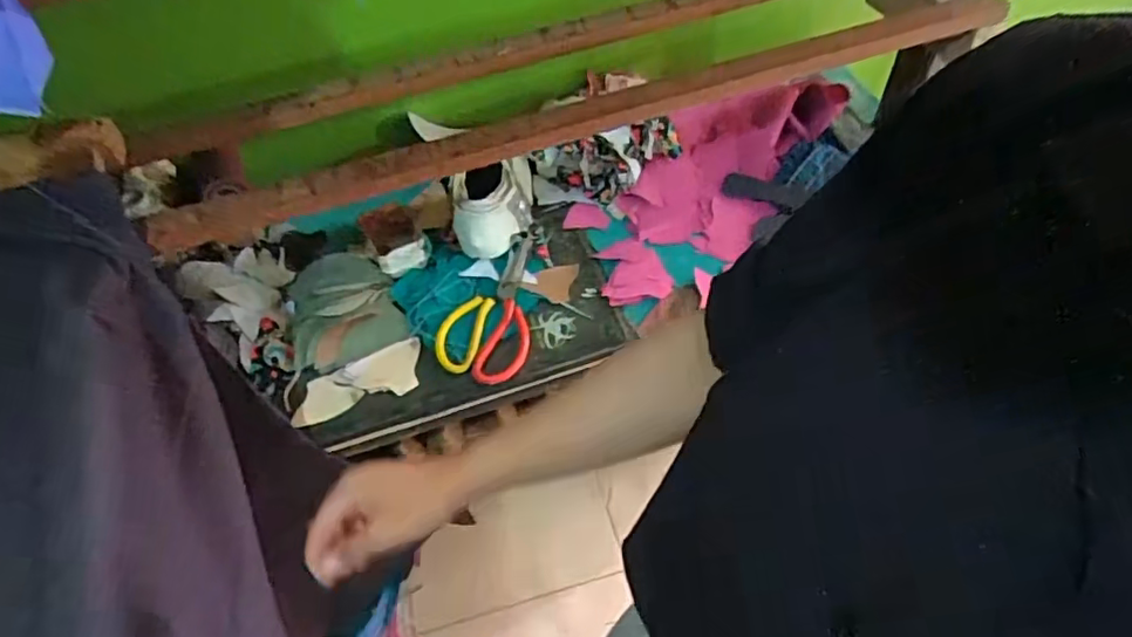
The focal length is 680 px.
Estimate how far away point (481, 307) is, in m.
0.82
